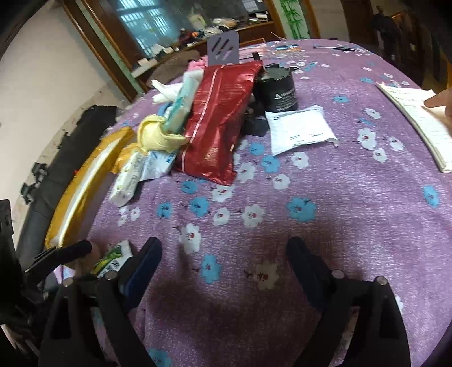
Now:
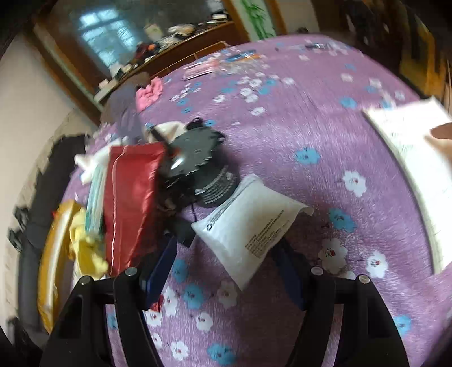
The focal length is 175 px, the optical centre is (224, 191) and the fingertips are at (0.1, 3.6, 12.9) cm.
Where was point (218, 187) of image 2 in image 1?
[288, 98]
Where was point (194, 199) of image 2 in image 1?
[268, 107]
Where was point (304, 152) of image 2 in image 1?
[339, 97]
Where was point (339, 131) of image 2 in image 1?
[361, 90]
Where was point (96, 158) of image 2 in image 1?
[187, 74]
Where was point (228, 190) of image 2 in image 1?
[293, 104]
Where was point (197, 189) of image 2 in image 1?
[277, 94]
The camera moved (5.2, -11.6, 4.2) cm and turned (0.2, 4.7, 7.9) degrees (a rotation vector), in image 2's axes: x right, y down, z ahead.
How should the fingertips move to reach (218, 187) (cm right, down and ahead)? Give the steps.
Same point in image 1: (288, 98)
Lens distortion: too large to triangulate
Depth by eye ≈ 14.5 cm
Right of the camera = (x − centre x) × depth / focal length = (218 − 224) × 14.5 / 175 = -0.5 cm
Down from the camera = (y − centre y) × depth / focal length = (187 − 191) × 14.5 / 175 = -0.3 cm
Offset = (right, down, depth) − fingertips = (-0.5, -0.3, 14.5) − (0.1, 3.6, 12.9) = (-0.6, -3.9, 1.6) cm
Between the fingers? no
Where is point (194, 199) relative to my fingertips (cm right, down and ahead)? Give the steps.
Same point in image 1: (268, 107)
Lens distortion: too large to triangulate
Depth by eye ≈ 16.0 cm
Right of the camera = (x − centre x) × depth / focal length = (194 − 224) × 16.0 / 175 = -2.7 cm
Down from the camera = (y − centre y) × depth / focal length = (199 − 191) × 16.0 / 175 = 0.7 cm
Offset = (right, down, depth) − fingertips = (-2.7, 0.7, 16.0) − (0.1, 3.6, 12.9) = (-2.8, -2.9, 3.1) cm
Between the fingers? no
